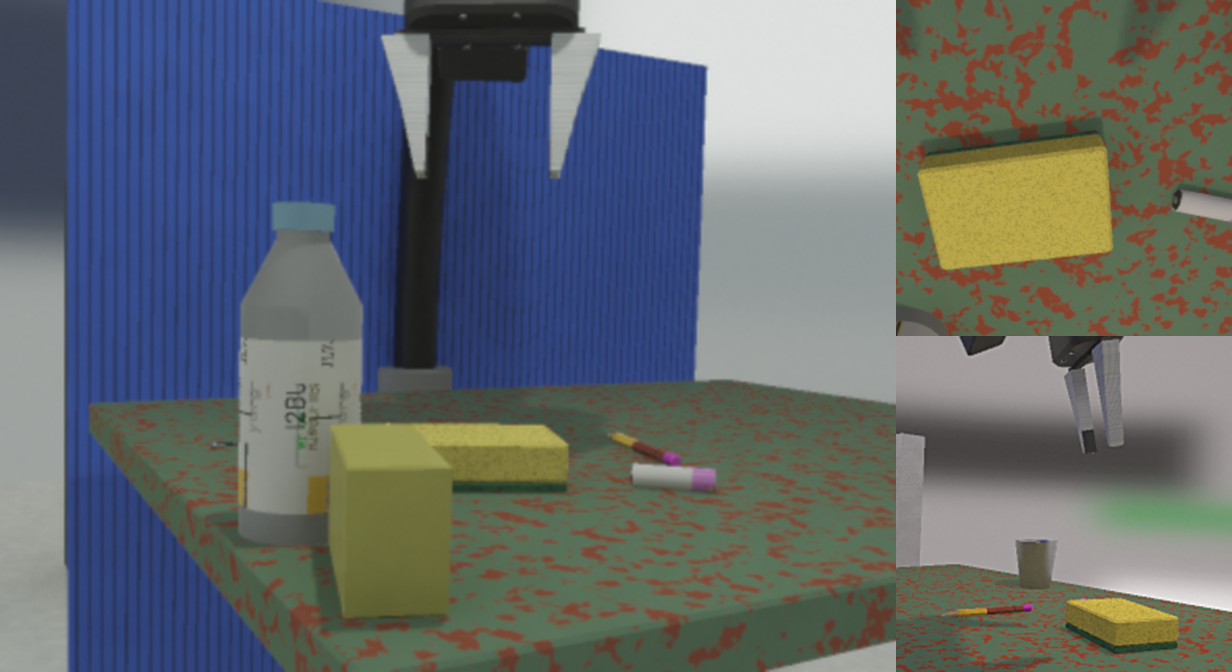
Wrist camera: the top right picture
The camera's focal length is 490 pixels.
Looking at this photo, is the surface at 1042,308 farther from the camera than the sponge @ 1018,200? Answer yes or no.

Yes.

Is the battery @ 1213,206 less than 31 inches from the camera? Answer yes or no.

Yes.

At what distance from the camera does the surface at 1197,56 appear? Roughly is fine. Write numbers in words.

Twelve inches.

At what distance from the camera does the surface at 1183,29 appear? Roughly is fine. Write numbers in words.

Eleven inches.

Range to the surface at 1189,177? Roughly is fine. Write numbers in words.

Thirteen inches.

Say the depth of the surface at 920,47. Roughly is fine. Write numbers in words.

Eleven inches.

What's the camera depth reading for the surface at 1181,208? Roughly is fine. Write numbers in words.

Thirteen inches.

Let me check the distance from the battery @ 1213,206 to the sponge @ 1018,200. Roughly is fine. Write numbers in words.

Five inches.

